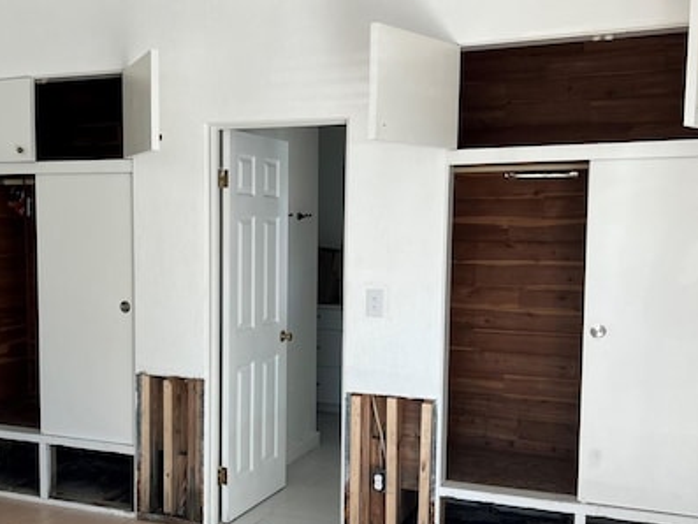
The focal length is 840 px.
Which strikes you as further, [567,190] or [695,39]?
[567,190]

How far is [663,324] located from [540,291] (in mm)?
1008

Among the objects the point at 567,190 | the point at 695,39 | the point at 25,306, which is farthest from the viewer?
the point at 25,306

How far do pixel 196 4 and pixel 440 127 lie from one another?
4.61ft

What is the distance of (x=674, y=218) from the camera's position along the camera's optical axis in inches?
140

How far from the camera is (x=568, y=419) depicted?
4539 millimetres

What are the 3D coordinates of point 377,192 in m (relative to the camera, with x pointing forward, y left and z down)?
(3.95, -0.13, -0.32)

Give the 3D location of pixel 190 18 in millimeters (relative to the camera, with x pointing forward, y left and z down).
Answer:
(4197, 790, -1209)

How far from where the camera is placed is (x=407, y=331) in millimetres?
3932

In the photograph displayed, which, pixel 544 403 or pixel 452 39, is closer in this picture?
pixel 452 39

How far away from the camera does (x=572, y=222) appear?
4.47 m

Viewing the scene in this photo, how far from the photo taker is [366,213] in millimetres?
3972

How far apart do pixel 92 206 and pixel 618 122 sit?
2671 mm

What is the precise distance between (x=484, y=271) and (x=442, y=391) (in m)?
0.96

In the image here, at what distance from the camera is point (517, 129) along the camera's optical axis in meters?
4.25

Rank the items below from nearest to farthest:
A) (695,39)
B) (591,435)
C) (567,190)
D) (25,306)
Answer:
(695,39), (591,435), (567,190), (25,306)

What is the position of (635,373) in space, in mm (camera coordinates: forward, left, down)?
(3634, -1200, 474)

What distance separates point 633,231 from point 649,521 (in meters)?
1.22

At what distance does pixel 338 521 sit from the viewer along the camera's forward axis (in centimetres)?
441

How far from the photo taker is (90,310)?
4.49 m

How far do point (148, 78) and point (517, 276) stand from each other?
7.14 feet

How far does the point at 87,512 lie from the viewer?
4459 millimetres
